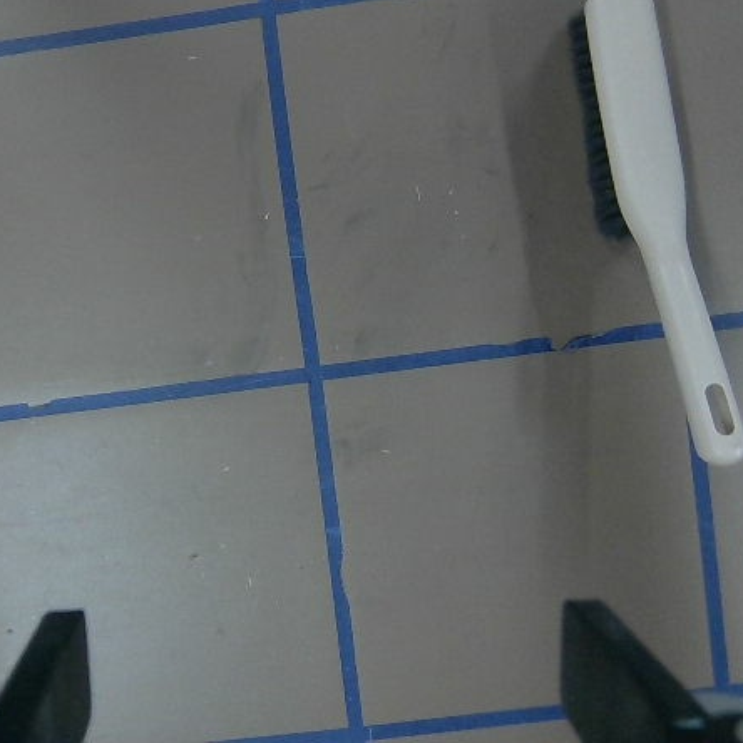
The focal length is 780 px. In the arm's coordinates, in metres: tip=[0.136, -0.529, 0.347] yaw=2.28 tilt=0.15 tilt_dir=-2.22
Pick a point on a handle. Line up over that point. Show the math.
Handle: at (713, 412)
Spot straight below the gripper: (303, 456)
Error right in the image ~ 0.218 m
Error up in the image ~ 0.028 m
Image right, in the arm's axes = (cos(yaw), sin(yaw)) = (cos(2.28), sin(2.28)) = (-0.651, 0.759)
Image up, in the arm's axes = (-sin(yaw), cos(yaw)) = (-0.759, -0.651)
Move = error right * image right + error up * image up = 0.218 * (-0.651, 0.759) + 0.028 * (-0.759, -0.651) = (-0.163, 0.147) m
Target = tip + move = (0.136, -0.529) + (-0.163, 0.147) = (-0.027, -0.382) m
Distance to move = sqrt((-0.163)**2 + 0.147**2) = 0.219 m
Lined up to begin with (within 0.02 m)? 0.219 >= 0.02, so no
